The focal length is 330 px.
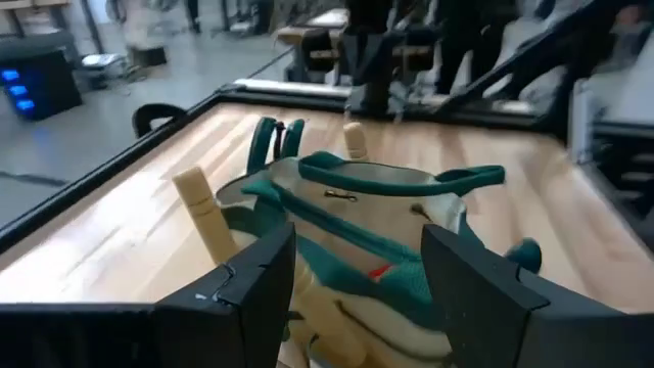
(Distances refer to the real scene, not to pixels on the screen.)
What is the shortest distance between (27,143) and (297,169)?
3202mm

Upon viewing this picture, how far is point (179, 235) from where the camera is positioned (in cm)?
40.2

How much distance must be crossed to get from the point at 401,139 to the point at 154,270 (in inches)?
18.60

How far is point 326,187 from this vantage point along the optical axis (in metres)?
0.249

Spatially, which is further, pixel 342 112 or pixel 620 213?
pixel 342 112

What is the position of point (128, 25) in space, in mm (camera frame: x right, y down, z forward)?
(-2557, -2062, 4168)

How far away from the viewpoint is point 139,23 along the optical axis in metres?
4.273

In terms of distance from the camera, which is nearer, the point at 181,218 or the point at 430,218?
the point at 430,218

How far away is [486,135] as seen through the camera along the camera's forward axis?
2.197 feet

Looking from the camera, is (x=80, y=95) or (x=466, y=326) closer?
(x=466, y=326)

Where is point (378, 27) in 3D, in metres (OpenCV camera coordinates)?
(0.069, -0.222, 0.458)

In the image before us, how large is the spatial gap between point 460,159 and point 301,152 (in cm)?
27.9

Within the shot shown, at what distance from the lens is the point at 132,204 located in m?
0.451

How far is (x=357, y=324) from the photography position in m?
0.182

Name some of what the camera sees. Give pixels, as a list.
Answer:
- bag [369, 235]

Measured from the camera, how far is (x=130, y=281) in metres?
0.342

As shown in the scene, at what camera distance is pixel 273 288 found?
0.079 meters

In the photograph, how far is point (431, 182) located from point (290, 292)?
178mm
